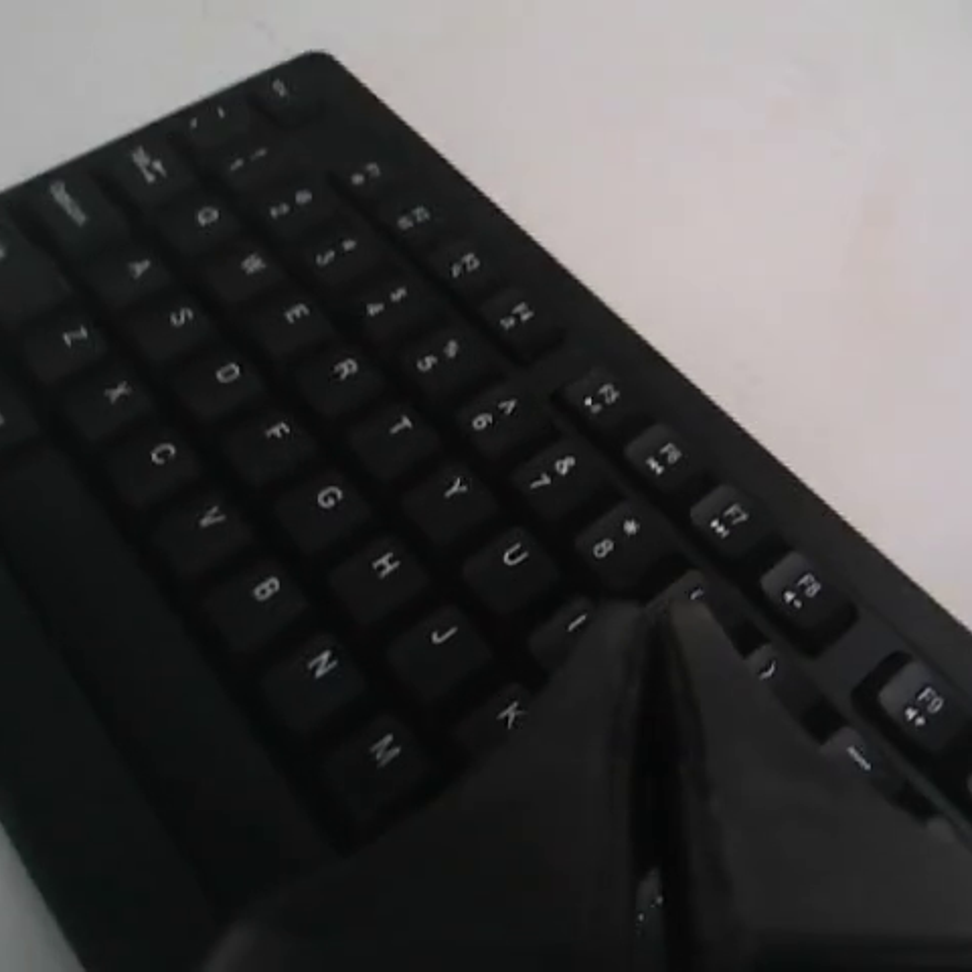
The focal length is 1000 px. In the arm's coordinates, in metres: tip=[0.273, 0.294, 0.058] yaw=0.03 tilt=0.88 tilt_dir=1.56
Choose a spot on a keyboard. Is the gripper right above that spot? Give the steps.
Keyboard: at (294, 466)
Spot straight below the gripper: (622, 803)
Offset right in the image ≈ -0.064 m
Offset up in the image ≈ 0.063 m
Image right, in the arm's axes = (cos(yaw), sin(yaw)) = (cos(0.03), sin(0.03)) = (1.000, 0.030)
Image up, in the arm's axes = (-sin(yaw), cos(yaw)) = (-0.030, 1.000)
Move = offset right × image right + offset up × image up = -0.064 × (1.000, 0.030) + 0.063 × (-0.030, 1.000) = (-0.066, 0.061) m
Goal = tip + move = (0.273, 0.294) + (-0.066, 0.061) = (0.207, 0.355) m
Length of the move = √((-0.066)² + 0.061²) = 0.090 m
Lined up (within 0.02 m)? 0.090 ≥ 0.02, so no
